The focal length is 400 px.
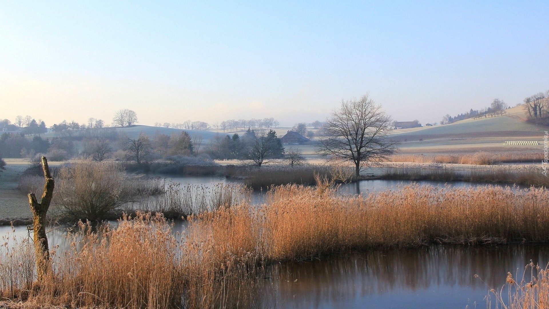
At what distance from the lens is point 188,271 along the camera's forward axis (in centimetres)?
636

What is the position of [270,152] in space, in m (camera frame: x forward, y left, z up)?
(42.91, 0.48, 0.26)

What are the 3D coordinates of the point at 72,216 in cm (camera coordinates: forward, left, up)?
(1439, 729, -223)

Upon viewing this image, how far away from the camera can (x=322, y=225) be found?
30.9 ft

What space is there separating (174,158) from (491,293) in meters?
39.6

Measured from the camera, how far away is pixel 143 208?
52.5 feet

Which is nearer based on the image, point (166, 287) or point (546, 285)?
point (546, 285)

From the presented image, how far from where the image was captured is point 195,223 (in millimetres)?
8242

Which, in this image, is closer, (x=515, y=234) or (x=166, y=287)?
(x=166, y=287)

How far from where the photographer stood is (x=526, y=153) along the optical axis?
43156mm

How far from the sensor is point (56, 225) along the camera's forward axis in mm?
14383

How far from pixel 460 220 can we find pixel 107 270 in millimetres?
8825

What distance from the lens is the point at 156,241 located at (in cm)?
602

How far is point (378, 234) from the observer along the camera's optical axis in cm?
1004

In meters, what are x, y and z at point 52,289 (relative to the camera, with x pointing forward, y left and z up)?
(5.63, 3.14, -1.90)

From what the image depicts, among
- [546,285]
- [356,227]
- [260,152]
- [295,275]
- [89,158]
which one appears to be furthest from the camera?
[260,152]

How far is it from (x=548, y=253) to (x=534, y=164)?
27717 millimetres

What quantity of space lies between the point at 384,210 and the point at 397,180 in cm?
2036

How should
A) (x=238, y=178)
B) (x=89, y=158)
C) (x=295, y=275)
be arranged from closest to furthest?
(x=295, y=275) → (x=89, y=158) → (x=238, y=178)

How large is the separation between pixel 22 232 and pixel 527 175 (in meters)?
25.9

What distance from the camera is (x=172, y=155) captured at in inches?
1967

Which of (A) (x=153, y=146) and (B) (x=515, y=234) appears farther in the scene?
(A) (x=153, y=146)

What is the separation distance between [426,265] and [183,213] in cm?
959
